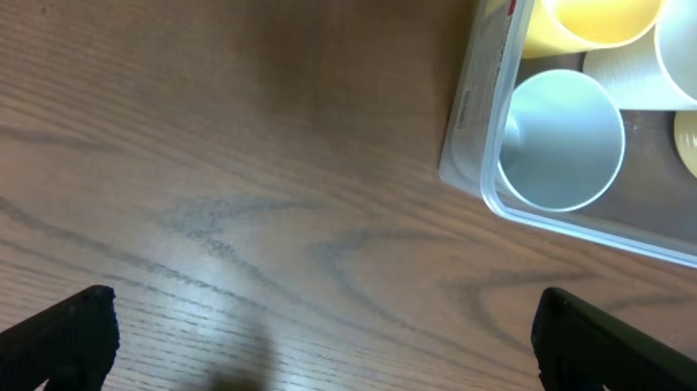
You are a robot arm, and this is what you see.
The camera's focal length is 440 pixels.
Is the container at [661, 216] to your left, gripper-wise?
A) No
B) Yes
A
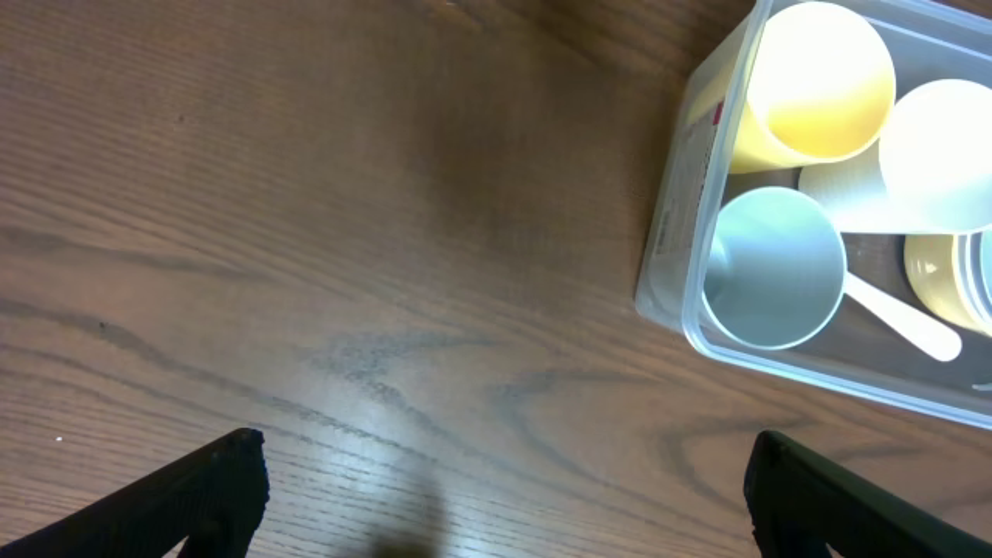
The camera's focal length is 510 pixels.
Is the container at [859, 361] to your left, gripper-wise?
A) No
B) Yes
A
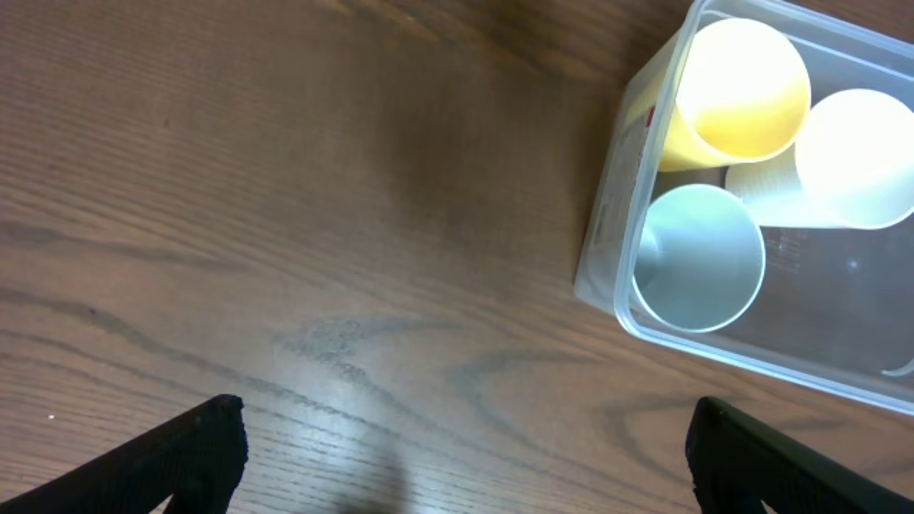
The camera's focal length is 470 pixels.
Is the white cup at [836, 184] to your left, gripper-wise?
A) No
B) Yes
A
